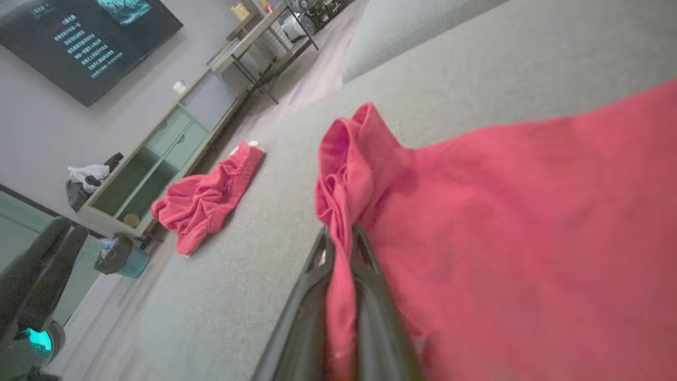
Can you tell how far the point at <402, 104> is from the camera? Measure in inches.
around 10 inches

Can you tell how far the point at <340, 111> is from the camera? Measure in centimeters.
around 34 centimeters

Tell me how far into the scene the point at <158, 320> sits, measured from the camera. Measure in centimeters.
around 37 centimeters

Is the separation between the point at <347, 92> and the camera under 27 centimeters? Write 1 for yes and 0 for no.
0

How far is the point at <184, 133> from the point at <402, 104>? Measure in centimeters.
around 228 centimeters

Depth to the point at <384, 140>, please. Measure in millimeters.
around 132 millimeters

